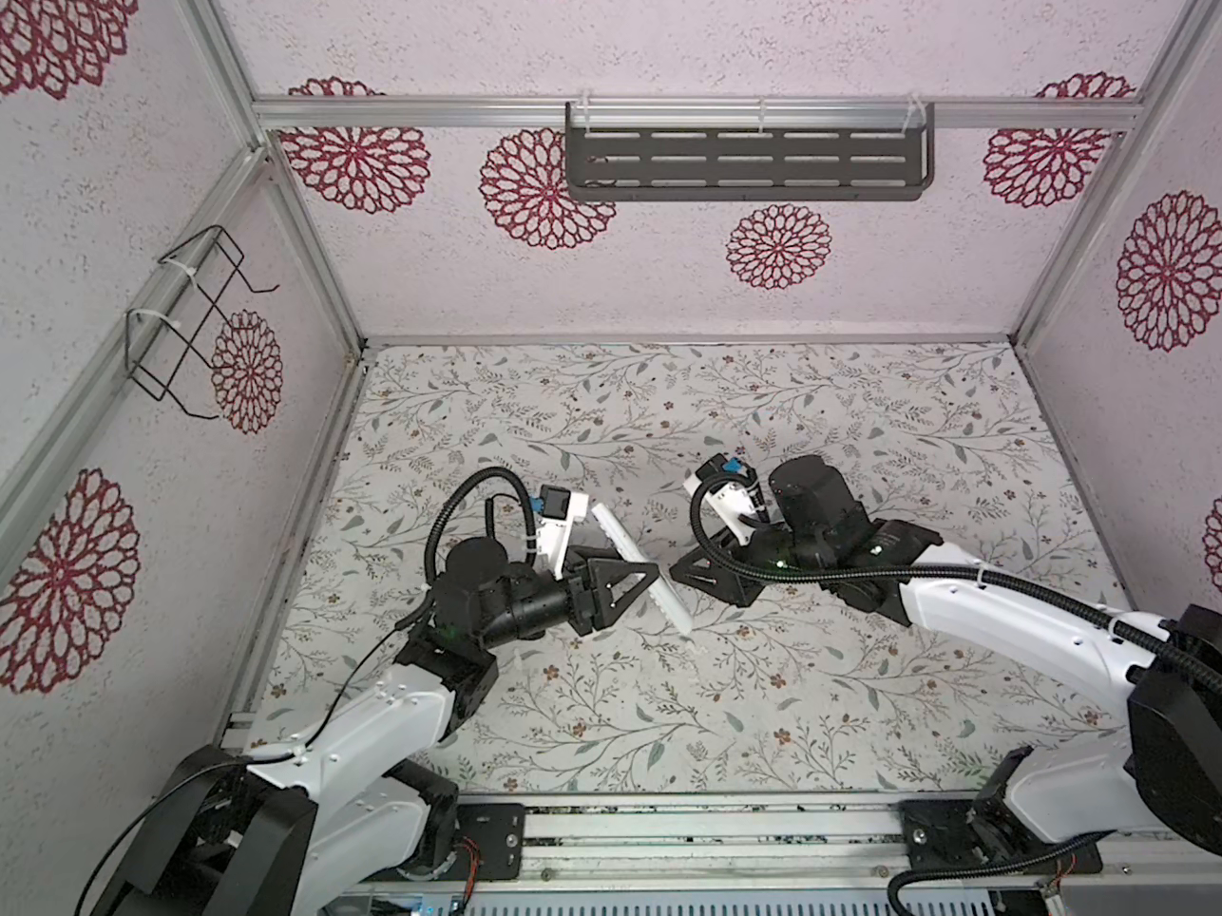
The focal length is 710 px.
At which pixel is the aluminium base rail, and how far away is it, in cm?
(509, 847), 74.4 cm
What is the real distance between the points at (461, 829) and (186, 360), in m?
0.587
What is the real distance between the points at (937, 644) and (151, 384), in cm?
94.6
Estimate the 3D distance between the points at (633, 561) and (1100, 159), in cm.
88.7
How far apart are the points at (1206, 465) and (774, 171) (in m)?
0.658
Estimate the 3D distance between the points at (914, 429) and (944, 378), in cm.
13.4
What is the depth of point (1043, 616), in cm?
50.4
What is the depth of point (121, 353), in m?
0.704
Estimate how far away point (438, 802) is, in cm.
65.8
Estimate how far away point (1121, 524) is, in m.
1.035
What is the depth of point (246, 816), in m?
0.455
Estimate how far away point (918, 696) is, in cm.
85.5
